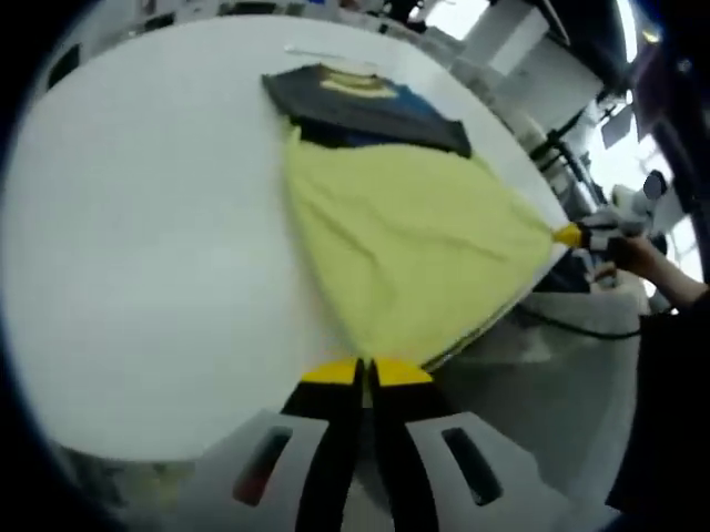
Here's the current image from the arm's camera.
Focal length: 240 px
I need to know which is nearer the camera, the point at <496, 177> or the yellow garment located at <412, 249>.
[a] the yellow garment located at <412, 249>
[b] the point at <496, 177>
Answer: [a] the yellow garment located at <412, 249>
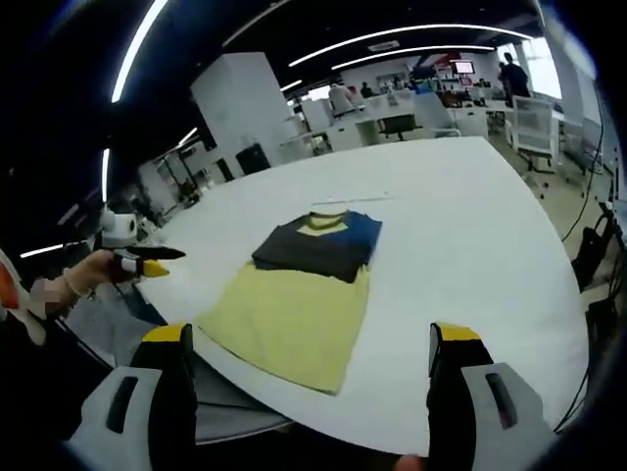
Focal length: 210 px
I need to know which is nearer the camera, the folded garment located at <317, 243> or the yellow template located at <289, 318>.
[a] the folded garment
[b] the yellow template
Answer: [b] the yellow template
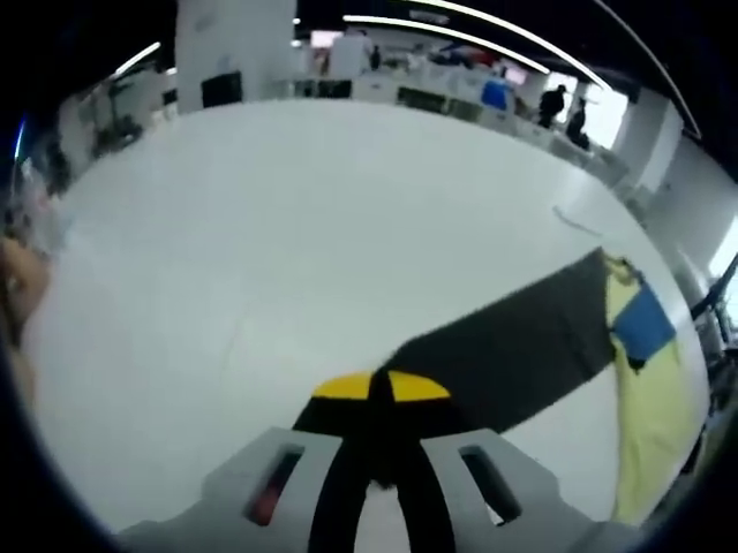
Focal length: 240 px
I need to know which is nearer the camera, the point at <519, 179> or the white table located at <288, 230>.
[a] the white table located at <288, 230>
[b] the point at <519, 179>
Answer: [a] the white table located at <288, 230>
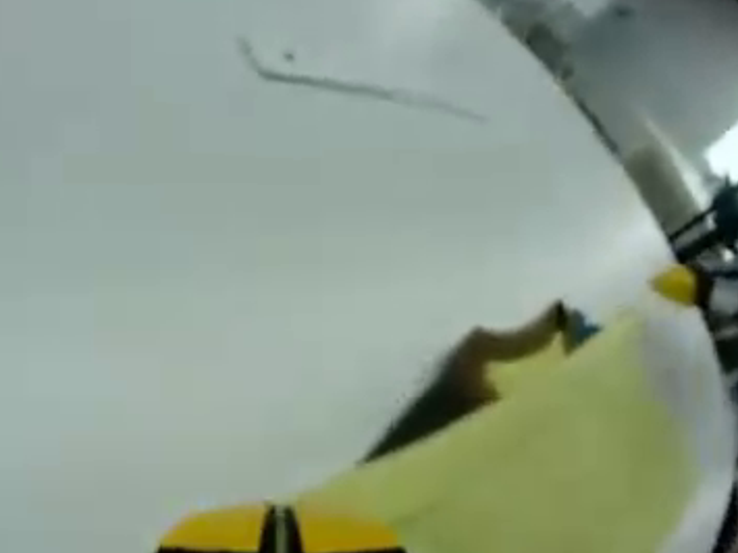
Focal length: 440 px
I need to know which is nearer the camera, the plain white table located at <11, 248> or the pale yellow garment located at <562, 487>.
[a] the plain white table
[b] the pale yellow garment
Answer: [a] the plain white table
